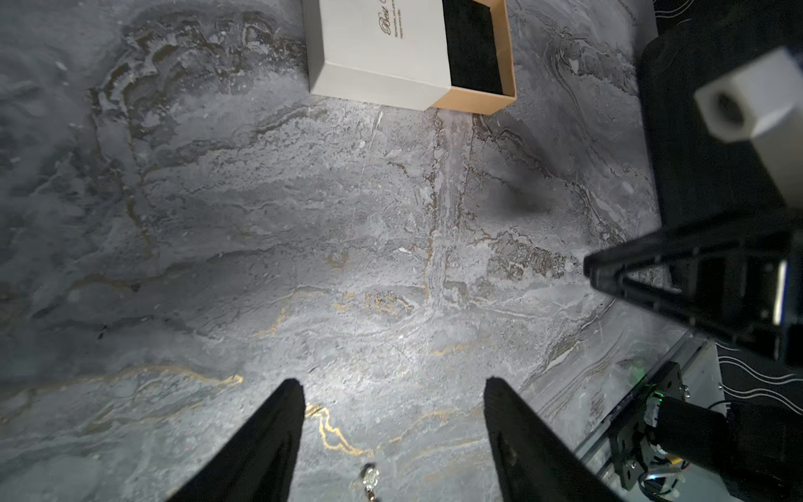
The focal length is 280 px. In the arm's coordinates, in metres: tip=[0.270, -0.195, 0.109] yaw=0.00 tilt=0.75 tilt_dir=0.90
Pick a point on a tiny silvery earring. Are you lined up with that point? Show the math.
Tiny silvery earring: pixel (371, 478)
Going straight down, the gripper lands at: (318, 336)
Offset right in the image ~ 0.038 m
Offset up in the image ~ -0.094 m
Image right, in the arm's axes = (cos(yaw), sin(yaw)) = (cos(0.00), sin(0.00)) = (1.000, 0.000)
Image up, in the arm's axes = (-sin(yaw), cos(yaw)) = (0.000, 1.000)
Move = offset right * image right + offset up * image up = 0.038 * (1.000, 0.000) + (-0.094) * (0.000, 1.000) = (0.038, -0.094) m
New position = tip + move = (0.270, -0.195) + (0.038, -0.094) = (0.308, -0.289) m
Length of the move = sqrt(0.038**2 + (-0.094)**2) = 0.101 m
Lined up (within 0.02 m)? 0.101 >= 0.02, so no
